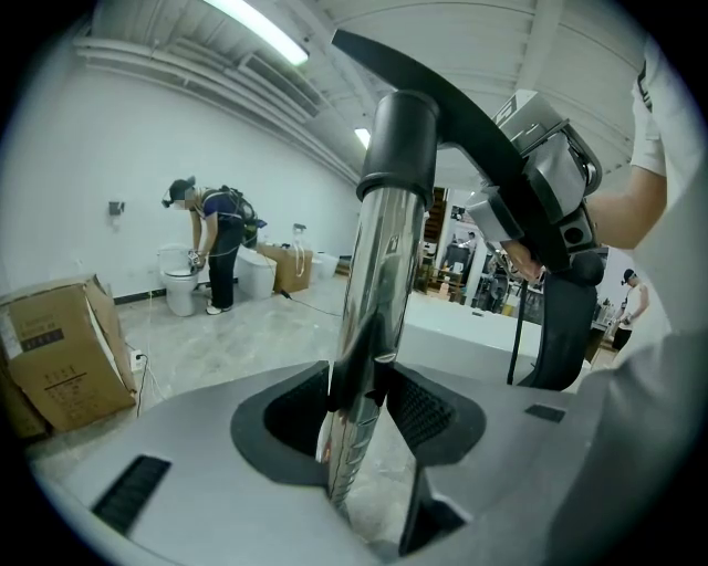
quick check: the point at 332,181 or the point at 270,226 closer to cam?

the point at 270,226

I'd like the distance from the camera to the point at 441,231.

~397 cm

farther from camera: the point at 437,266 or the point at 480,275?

the point at 437,266

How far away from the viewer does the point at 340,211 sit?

~424 cm

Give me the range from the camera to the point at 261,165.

~204 cm

